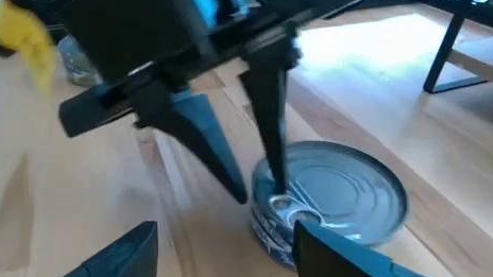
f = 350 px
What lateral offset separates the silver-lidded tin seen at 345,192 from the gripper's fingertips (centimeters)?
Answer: Probably 7.5 centimeters right.
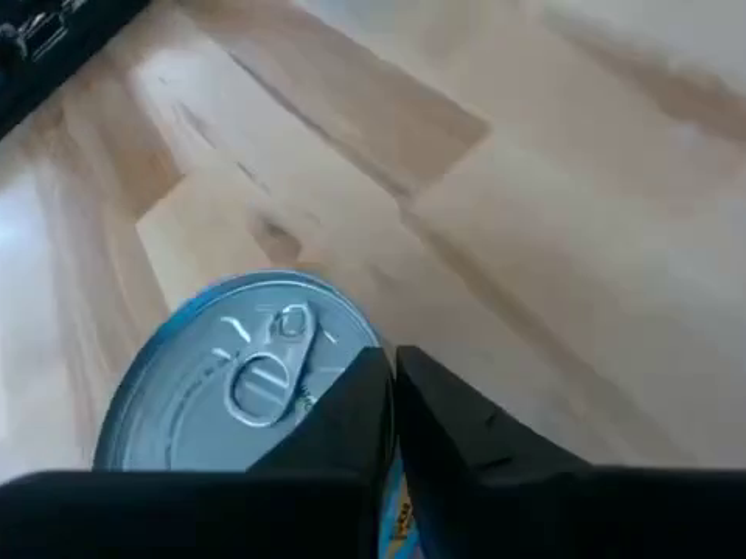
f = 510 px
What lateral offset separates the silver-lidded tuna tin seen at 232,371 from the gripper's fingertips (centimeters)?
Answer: Probably 4.2 centimeters left.
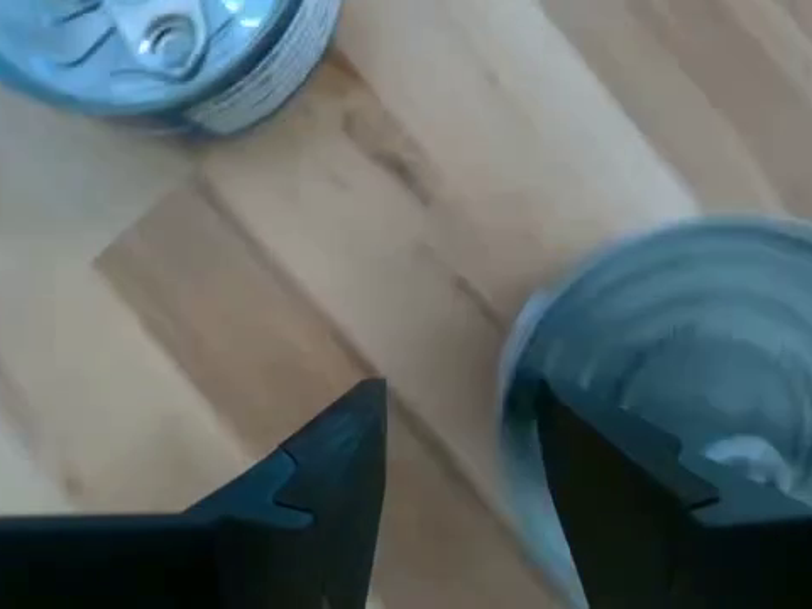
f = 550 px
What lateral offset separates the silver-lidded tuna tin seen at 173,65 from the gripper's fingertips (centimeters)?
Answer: Probably 6.1 centimeters left.
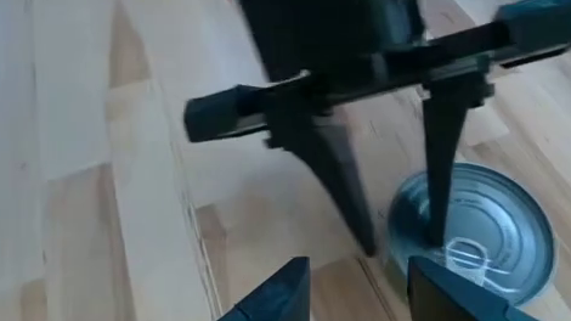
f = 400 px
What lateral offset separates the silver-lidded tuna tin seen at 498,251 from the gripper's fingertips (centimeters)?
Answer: Probably 7.5 centimeters right.
